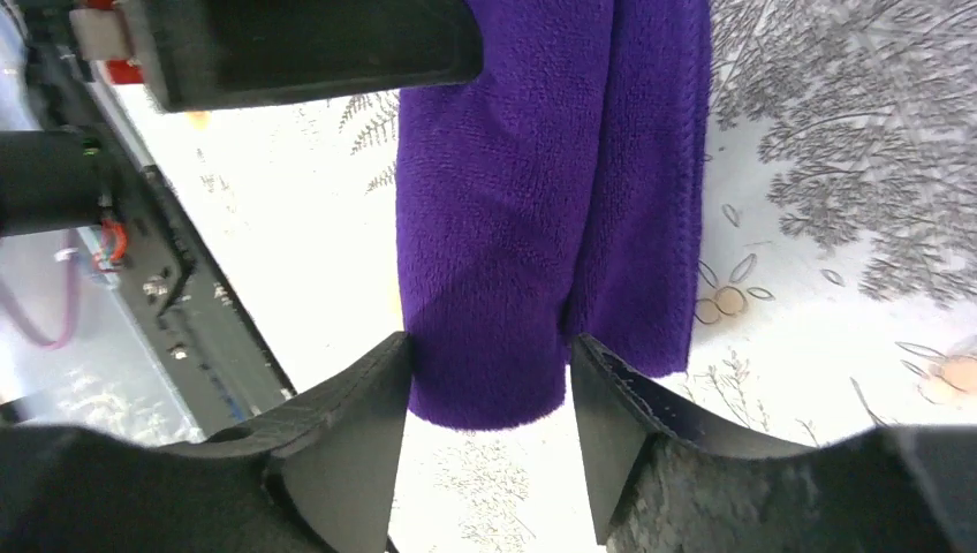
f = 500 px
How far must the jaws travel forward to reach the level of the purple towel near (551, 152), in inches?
1.3 in more.
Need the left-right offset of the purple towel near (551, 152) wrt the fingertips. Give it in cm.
Close to 1.7 cm right.
